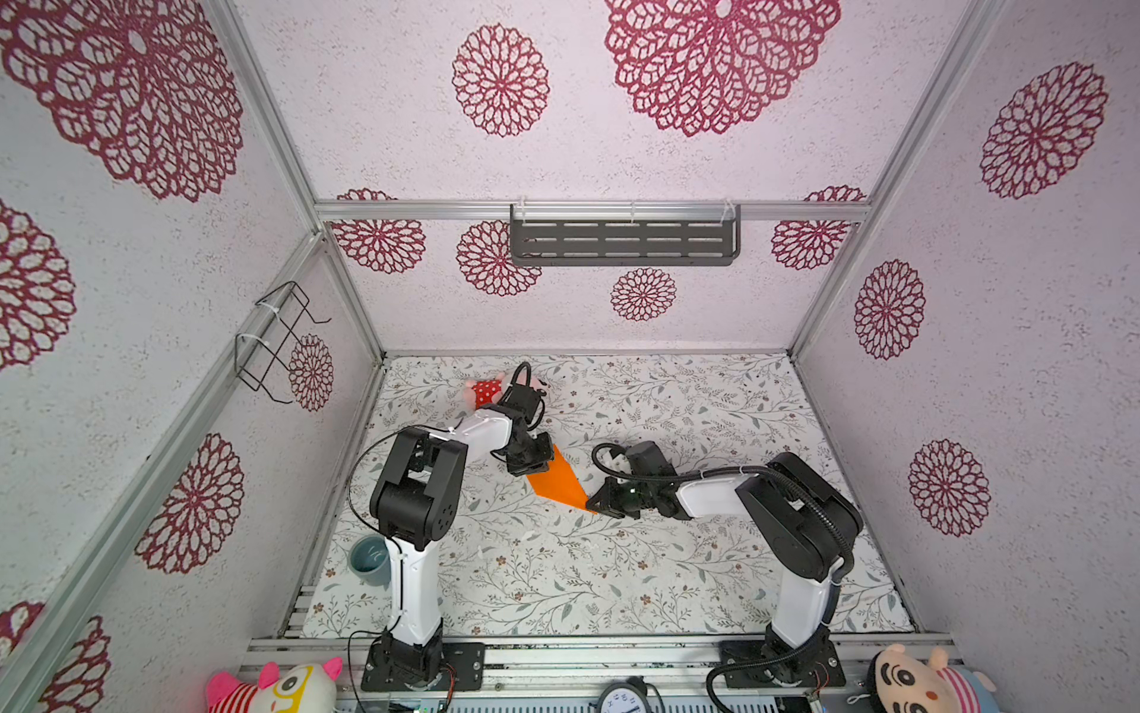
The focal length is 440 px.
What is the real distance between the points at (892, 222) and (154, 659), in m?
1.476
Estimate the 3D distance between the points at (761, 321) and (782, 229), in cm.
27.8
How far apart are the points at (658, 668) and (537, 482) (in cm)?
42.0
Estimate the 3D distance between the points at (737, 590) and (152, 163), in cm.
114.2
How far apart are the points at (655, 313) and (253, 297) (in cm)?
89.7
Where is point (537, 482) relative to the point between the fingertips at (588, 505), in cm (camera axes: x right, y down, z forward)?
-11.2, -4.2, 3.6
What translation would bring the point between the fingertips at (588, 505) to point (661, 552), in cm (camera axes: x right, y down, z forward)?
14.5, 8.0, -5.8
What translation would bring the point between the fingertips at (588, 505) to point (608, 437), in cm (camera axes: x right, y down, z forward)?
5.4, -13.4, 11.9
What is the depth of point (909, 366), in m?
0.884
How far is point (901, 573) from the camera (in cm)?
90.2
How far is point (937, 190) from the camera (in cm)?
81.1
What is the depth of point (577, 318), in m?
1.198
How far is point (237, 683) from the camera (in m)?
0.693
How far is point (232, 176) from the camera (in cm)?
74.0
